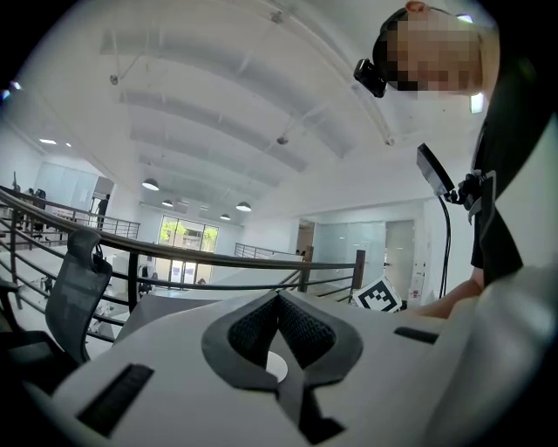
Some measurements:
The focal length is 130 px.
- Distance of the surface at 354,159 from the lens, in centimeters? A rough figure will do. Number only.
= 283
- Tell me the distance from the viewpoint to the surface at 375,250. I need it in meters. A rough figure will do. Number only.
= 3.77
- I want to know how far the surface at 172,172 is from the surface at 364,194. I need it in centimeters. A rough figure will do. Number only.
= 651
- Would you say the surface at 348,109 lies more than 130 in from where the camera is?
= No
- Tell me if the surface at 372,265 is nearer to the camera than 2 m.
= No
